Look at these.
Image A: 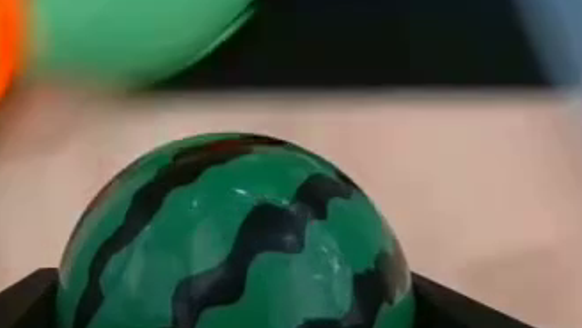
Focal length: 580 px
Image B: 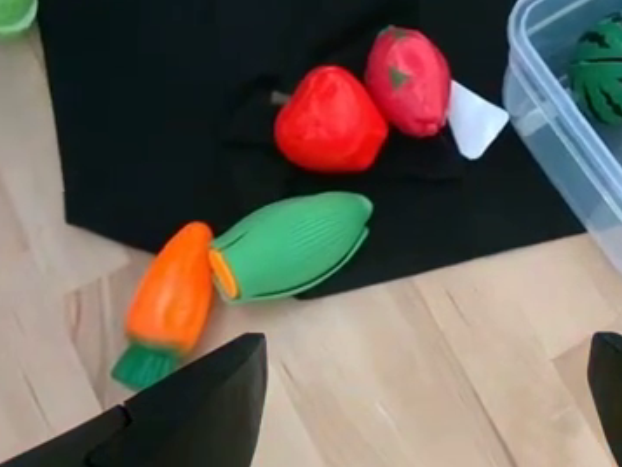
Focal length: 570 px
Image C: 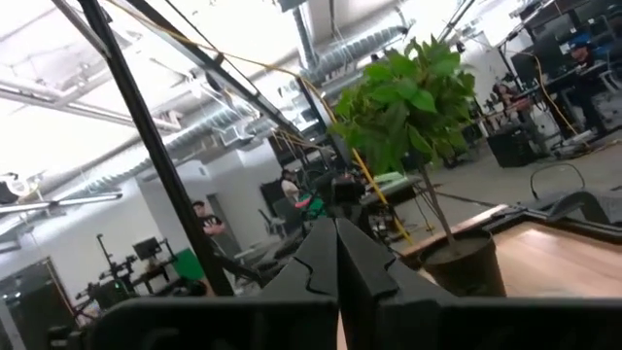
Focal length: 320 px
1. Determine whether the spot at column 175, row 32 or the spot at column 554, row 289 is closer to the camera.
the spot at column 554, row 289
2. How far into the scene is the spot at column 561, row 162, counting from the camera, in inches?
140.8 in
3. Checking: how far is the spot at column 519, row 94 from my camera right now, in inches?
162.1 in
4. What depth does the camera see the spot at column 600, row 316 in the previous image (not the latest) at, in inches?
12.2 in
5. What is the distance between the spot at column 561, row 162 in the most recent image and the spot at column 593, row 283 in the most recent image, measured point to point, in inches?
159.1 in
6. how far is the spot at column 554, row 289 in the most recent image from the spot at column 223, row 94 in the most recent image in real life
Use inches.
168.8 in
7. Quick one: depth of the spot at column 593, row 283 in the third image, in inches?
16.9 in
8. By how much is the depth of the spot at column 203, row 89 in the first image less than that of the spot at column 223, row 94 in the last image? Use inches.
157.9 in
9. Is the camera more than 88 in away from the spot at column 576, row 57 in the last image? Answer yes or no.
yes
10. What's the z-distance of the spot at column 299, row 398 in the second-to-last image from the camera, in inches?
12.2 in
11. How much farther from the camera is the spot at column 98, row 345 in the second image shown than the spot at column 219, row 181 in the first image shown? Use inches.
9.5 in
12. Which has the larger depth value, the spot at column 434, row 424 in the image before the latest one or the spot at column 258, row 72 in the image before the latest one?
the spot at column 258, row 72 in the image before the latest one
